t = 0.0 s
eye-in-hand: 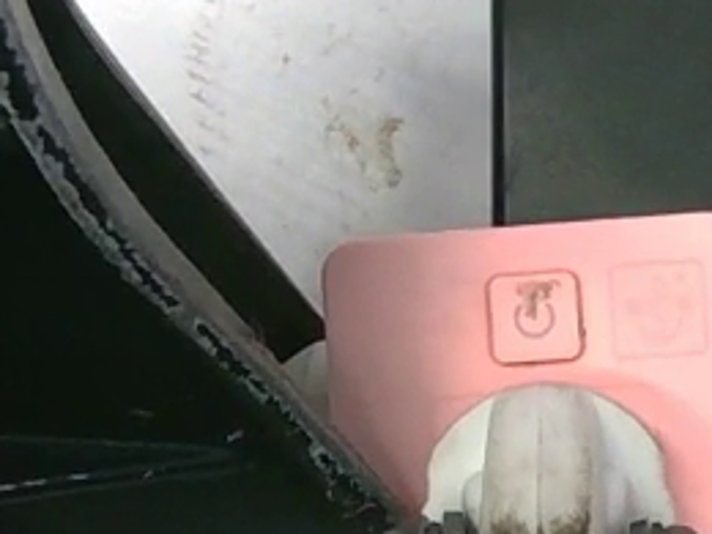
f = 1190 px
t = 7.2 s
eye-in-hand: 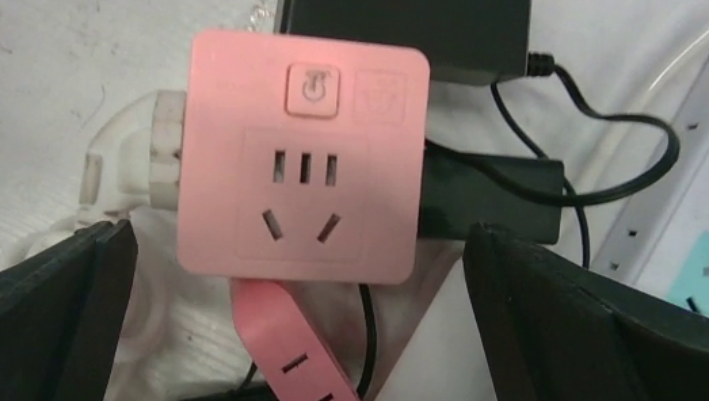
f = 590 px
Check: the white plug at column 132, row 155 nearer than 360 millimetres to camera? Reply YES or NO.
YES.
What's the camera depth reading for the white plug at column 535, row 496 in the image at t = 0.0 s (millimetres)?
I'd estimate 134 millimetres.
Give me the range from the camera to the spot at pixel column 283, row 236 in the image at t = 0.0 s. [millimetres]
Looks like 269 millimetres.
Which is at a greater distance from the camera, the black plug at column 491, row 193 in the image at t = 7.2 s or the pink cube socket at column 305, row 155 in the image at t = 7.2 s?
I'd go with the black plug.
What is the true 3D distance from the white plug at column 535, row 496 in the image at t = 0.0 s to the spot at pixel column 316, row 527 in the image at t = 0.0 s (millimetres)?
Close to 30 millimetres.
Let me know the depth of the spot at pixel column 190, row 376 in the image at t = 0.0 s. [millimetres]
Around 133 millimetres.
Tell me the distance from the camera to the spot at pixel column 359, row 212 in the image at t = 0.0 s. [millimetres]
263 millimetres.
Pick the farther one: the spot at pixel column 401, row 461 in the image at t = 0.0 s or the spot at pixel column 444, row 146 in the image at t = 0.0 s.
Probably the spot at pixel column 444, row 146 in the image at t = 0.0 s.
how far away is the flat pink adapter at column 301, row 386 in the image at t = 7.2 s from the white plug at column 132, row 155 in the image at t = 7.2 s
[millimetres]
75 millimetres
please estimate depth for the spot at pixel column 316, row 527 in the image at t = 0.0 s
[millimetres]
Roughly 148 millimetres from the viewpoint.
